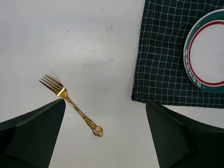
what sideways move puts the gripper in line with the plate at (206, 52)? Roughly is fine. Roughly 25 centimetres right.
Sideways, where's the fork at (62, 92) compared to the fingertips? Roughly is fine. 11 centimetres left or so.
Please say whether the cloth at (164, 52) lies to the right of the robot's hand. Yep
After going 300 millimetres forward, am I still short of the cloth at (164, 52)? Nope
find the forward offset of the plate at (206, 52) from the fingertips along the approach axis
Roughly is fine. 20 centimetres in the pointing direction.
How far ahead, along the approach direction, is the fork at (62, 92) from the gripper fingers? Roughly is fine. Approximately 11 centimetres.
